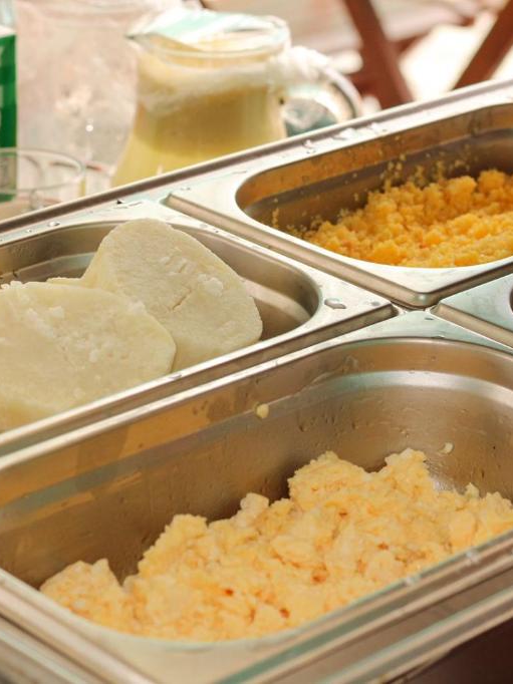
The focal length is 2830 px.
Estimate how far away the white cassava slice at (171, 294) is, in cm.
120.5
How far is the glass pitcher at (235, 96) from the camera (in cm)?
143.4
